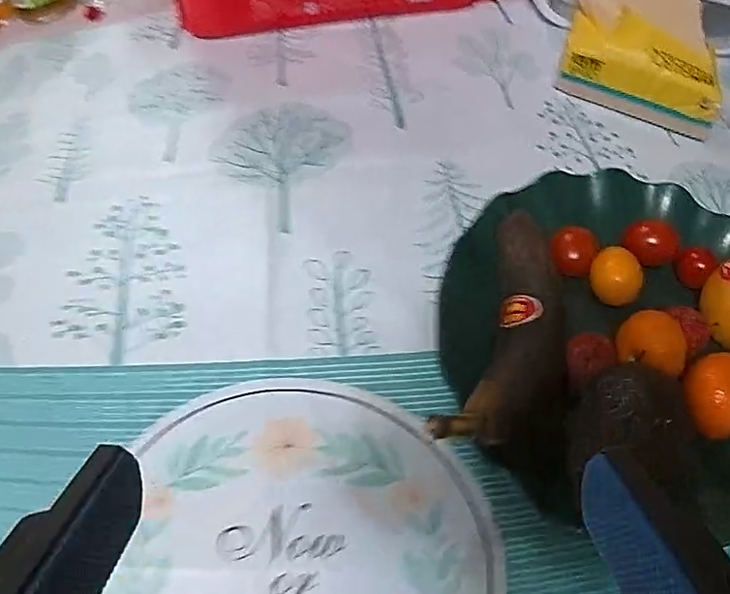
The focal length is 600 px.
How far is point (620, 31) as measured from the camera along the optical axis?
39.6cm

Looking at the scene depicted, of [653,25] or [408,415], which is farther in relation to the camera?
[653,25]

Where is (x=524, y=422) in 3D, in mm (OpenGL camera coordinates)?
(72, -56, -258)

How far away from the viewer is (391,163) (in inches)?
15.49

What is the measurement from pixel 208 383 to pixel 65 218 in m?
0.169

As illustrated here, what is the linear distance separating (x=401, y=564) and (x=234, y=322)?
0.157 m

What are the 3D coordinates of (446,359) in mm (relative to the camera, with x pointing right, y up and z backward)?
(39, -30, -284)

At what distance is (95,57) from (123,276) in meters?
0.269

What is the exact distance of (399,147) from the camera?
1.322ft

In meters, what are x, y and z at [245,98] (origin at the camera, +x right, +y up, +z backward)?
(-0.092, 0.153, -0.434)

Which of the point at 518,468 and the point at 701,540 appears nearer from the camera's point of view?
the point at 701,540

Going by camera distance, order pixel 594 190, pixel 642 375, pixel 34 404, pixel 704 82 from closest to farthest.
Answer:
pixel 642 375 < pixel 34 404 < pixel 594 190 < pixel 704 82

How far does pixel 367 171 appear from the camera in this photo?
1.278 feet

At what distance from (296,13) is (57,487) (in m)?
0.416

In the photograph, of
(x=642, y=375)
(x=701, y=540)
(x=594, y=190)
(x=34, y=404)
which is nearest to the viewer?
(x=701, y=540)

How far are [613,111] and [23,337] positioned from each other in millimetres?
457

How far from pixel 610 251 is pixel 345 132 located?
0.662 feet

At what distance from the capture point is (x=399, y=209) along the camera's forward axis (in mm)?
371

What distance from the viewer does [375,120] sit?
16.48 inches

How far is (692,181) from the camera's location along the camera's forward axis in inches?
15.51

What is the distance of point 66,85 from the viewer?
1.488ft

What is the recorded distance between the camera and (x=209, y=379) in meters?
0.304

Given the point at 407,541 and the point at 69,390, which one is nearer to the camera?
the point at 407,541
